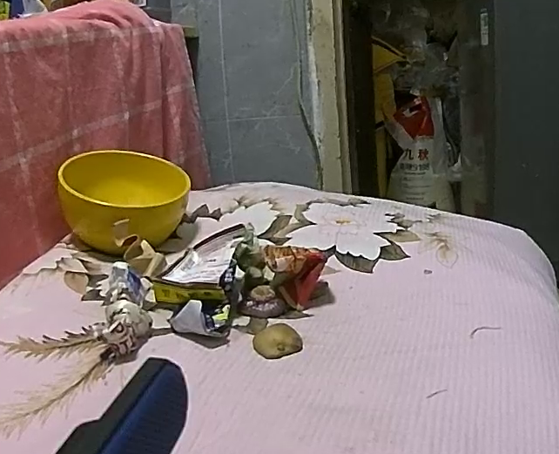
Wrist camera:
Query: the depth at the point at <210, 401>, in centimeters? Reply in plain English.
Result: Looking through the camera, the point at <210, 401> is about 30.0 centimeters away.
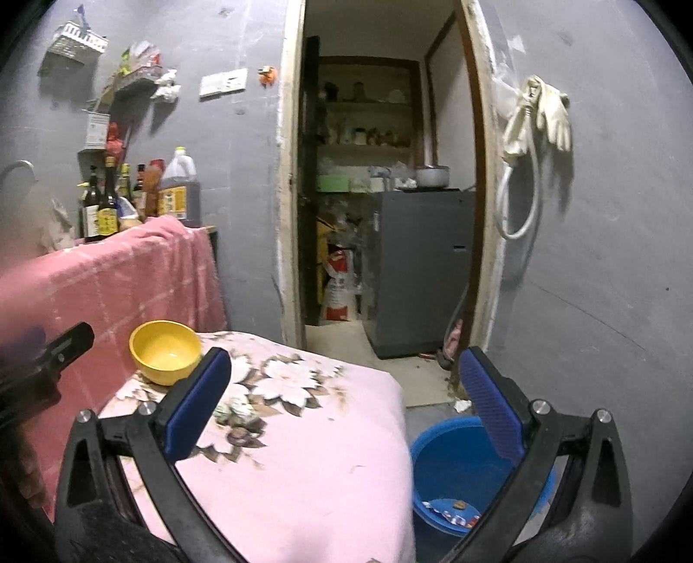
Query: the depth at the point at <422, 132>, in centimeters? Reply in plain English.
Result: Looking through the camera, the point at <422, 132> is about 177.8 centimeters away.
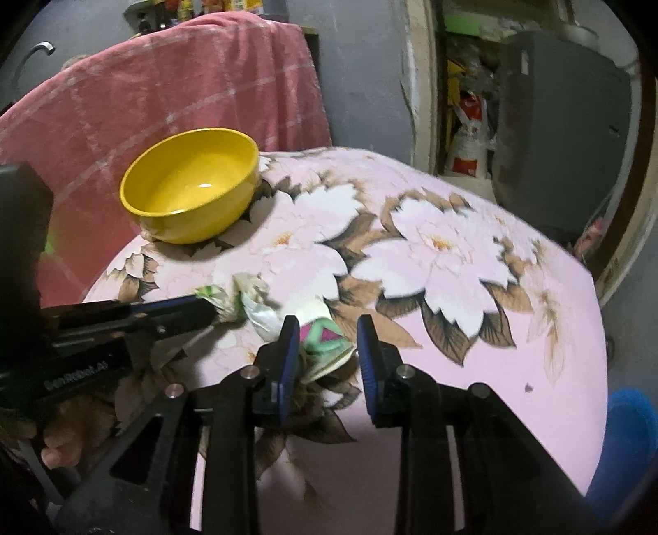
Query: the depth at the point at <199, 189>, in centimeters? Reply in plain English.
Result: Looking through the camera, the point at <199, 189> is about 25.3 centimeters away.
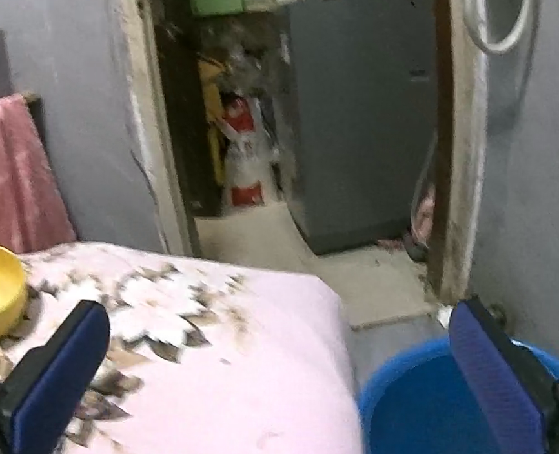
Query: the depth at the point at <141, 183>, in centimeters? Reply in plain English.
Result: Looking through the camera, the point at <141, 183> is about 81.2 centimeters away.
